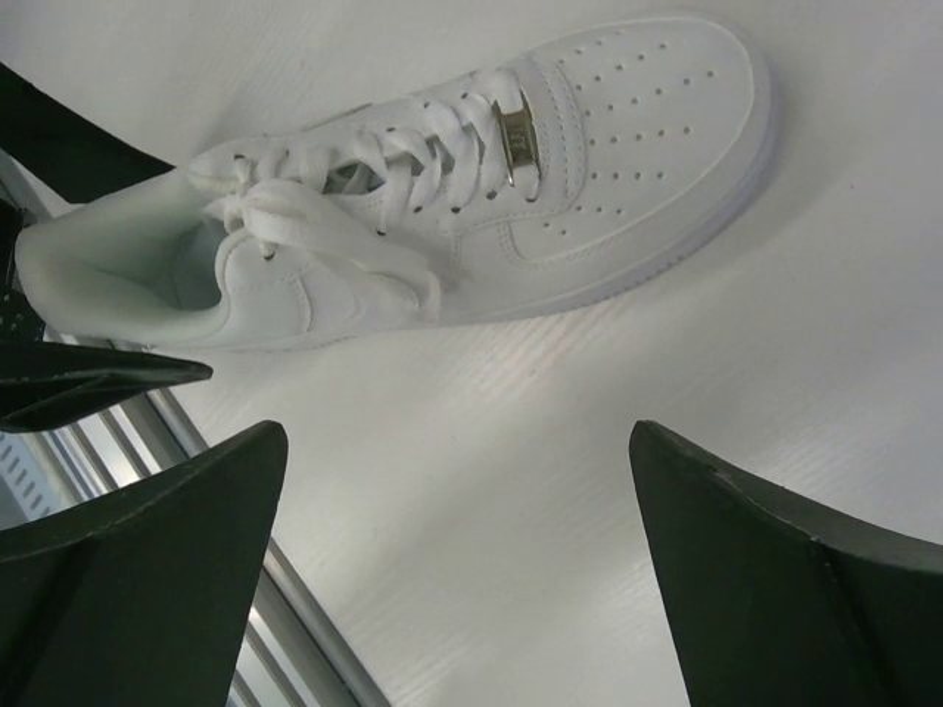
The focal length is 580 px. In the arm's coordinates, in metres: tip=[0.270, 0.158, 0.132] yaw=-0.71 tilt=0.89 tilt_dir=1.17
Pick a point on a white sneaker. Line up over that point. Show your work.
White sneaker: at (528, 187)
Spot straight below the gripper: (551, 393)
Offset right in the image ≈ 0.003 m
Offset up in the image ≈ 0.078 m
Image right, in the arm's axes = (cos(yaw), sin(yaw)) = (cos(-0.71), sin(-0.71)) = (0.758, -0.652)
Image up, in the arm's axes = (-sin(yaw), cos(yaw)) = (0.652, 0.758)
Move = offset right × image right + offset up × image up = 0.003 × (0.758, -0.652) + 0.078 × (0.652, 0.758) = (0.053, 0.057) m
New position = tip + move = (0.270, 0.158) + (0.053, 0.057) = (0.323, 0.215) m
Distance to move = √(0.053² + 0.057²) = 0.078 m
Lined up to begin with (within 0.02 m)? 0.078 ≥ 0.02, so no
